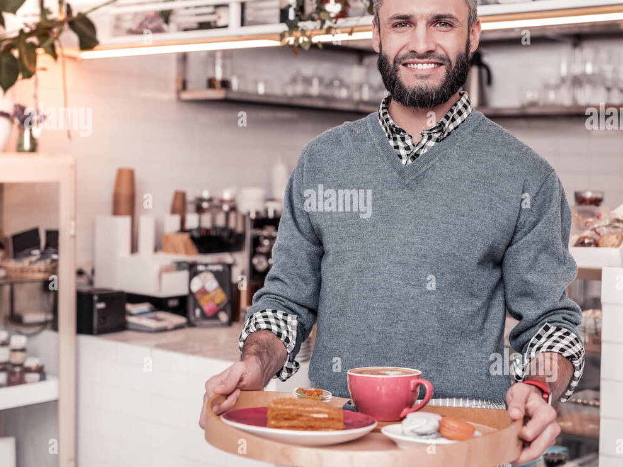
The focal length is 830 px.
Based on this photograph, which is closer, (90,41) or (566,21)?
(566,21)

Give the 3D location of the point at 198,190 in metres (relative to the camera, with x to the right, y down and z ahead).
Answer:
(-0.57, -0.22, 4.22)

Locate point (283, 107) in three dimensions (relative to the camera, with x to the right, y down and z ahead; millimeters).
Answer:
(-159, -725, 4751)

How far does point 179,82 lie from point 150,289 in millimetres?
1152

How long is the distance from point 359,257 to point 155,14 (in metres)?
2.12

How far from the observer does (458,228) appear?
134 centimetres

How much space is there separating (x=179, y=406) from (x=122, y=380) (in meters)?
0.29

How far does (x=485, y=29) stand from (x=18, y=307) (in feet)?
6.25

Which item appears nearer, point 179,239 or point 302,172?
point 302,172

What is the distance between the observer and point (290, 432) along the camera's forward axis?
3.31 feet

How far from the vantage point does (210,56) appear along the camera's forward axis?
13.9ft

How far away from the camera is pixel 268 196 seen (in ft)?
15.1

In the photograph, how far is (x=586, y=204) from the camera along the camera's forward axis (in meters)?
2.65

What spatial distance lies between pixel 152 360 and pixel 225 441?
2068 mm

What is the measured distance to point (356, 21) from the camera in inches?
98.8

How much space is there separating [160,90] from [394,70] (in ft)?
9.19

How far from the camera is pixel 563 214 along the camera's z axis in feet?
4.88

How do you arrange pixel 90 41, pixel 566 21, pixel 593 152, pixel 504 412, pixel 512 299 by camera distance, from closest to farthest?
pixel 504 412 → pixel 512 299 → pixel 566 21 → pixel 90 41 → pixel 593 152

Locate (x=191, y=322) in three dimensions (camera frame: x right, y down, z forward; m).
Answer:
(-0.49, 0.36, 3.40)

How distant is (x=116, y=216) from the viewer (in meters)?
3.60

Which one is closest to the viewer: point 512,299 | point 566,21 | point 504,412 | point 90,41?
point 504,412

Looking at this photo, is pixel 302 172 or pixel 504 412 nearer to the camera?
pixel 504 412

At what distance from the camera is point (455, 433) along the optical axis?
3.35 feet
